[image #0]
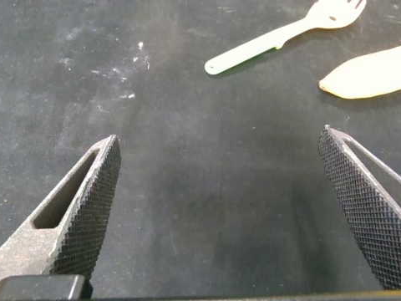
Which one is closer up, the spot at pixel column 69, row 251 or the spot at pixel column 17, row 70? The spot at pixel column 69, row 251.
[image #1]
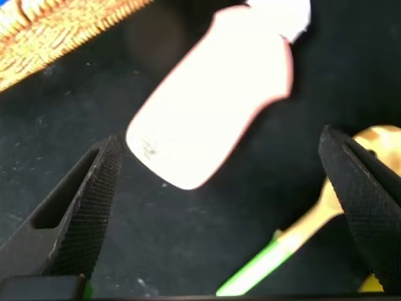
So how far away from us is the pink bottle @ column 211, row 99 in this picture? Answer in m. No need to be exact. 0.14 m.
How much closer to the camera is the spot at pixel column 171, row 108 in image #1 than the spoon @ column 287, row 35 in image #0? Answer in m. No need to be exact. 0.11 m.
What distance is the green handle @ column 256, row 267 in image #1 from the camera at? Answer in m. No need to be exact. 0.19 m.
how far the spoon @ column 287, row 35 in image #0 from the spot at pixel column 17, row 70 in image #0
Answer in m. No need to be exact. 0.24 m.
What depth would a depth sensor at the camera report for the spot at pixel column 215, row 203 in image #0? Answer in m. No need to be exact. 0.19 m.
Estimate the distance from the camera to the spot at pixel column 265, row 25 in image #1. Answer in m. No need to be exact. 0.12 m.
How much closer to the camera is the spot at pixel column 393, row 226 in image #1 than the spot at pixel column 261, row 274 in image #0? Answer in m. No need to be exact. 0.10 m.
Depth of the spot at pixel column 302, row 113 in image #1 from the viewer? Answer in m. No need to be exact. 0.15 m.
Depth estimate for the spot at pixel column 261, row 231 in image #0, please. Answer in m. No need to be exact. 0.18 m.
